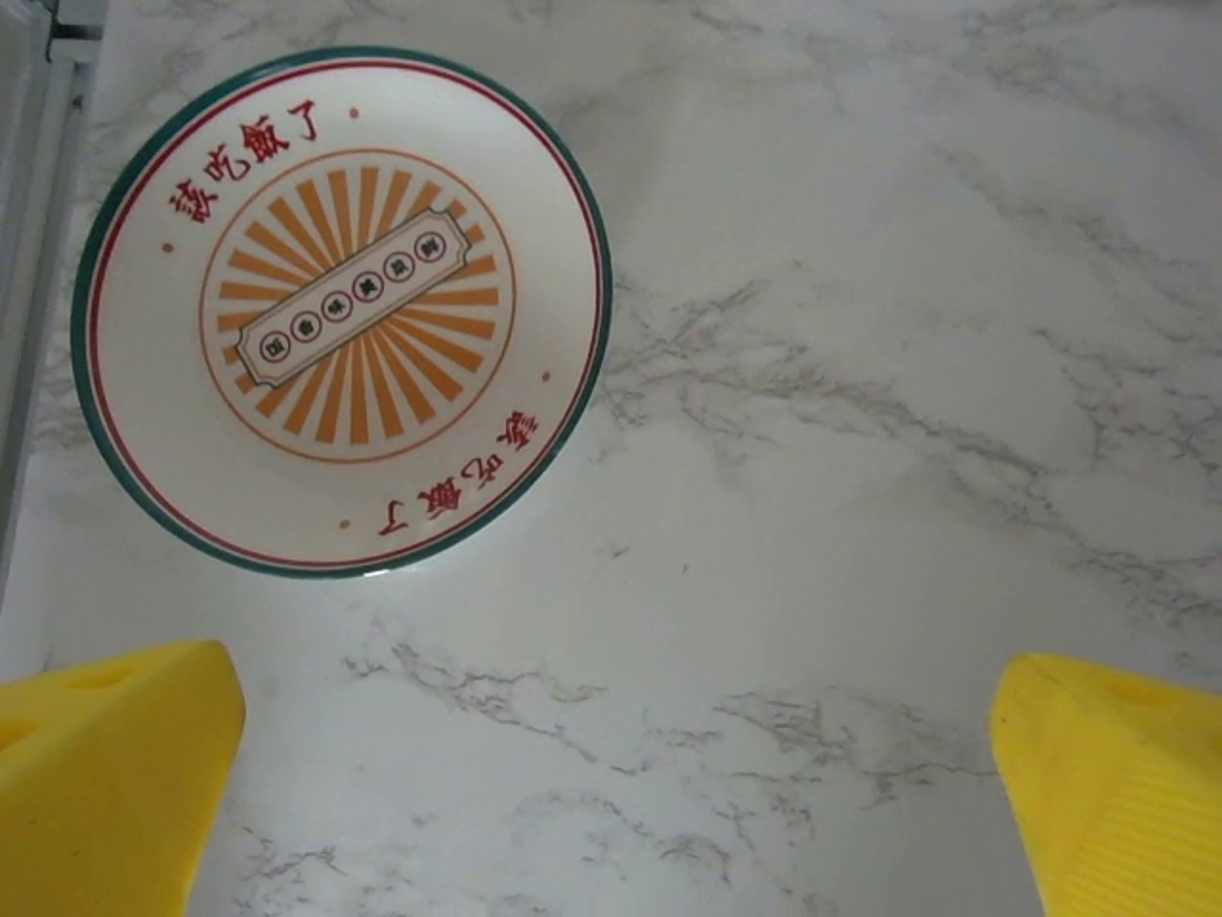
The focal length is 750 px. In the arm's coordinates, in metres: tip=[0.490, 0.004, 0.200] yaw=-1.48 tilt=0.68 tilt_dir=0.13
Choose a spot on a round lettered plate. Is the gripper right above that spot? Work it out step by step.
Round lettered plate: at (340, 306)
Where the gripper would land: (632, 618)
Error right in the picture: about -0.115 m
Error up in the picture: about 0.117 m
Picture right, in the arm's axes = (cos(yaw), sin(yaw)) = (cos(-1.48), sin(-1.48)) = (0.091, -0.996)
Picture up, in the arm's axes = (-sin(yaw), cos(yaw)) = (0.996, 0.091)
Move = error right * picture right + error up * picture up = -0.115 * (0.091, -0.996) + 0.117 * (0.996, 0.091) = (0.106, 0.125) m
Target = tip + move = (0.490, 0.004) + (0.106, 0.125) = (0.596, 0.129) m
Distance to move = sqrt(0.106^2 + 0.125^2) = 0.164 m
Lined up (within 0.02 m)? 0.164 >= 0.02, so no
